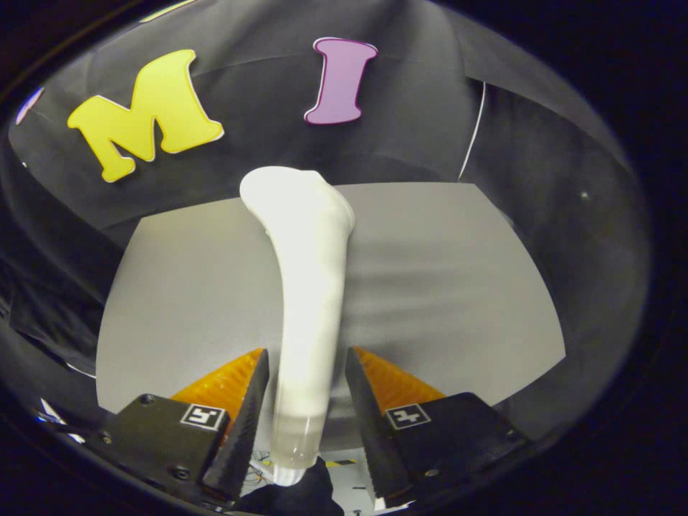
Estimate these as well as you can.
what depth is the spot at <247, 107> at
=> ~37.2 centimeters
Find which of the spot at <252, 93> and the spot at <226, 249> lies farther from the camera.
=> the spot at <252, 93>
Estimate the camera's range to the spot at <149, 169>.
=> ~35.6 centimeters
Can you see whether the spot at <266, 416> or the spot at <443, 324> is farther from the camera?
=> the spot at <443, 324>
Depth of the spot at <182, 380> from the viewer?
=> ~12.8 centimeters
